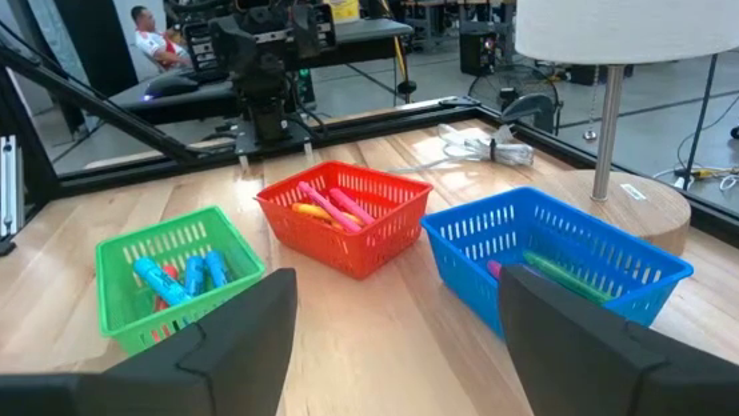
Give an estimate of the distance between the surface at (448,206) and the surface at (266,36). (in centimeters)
Approximately 30.2 cm.
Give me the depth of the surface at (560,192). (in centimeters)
Approximately 42.9 cm.
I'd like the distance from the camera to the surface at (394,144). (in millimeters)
Approximately 710 mm.
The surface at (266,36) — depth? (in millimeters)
Approximately 526 mm.
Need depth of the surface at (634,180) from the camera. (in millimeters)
Approximately 427 mm.
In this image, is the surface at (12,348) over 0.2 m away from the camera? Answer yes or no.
Yes.
